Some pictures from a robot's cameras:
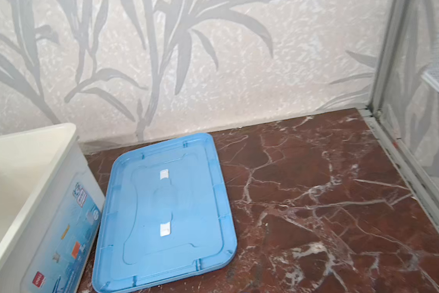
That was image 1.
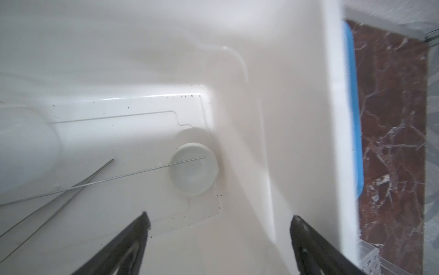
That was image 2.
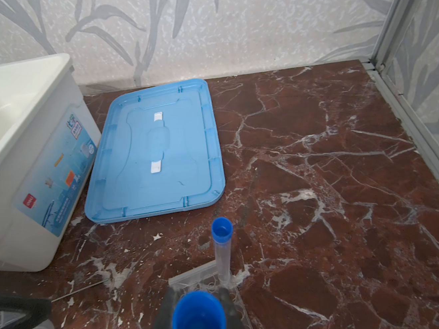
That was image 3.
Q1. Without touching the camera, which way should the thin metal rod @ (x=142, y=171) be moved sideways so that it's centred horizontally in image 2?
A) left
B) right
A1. B

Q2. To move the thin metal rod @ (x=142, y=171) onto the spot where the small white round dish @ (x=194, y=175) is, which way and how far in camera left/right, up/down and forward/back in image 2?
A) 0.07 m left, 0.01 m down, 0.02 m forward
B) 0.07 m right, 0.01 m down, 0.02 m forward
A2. B

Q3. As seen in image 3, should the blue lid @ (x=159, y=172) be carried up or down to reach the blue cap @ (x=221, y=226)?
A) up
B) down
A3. B

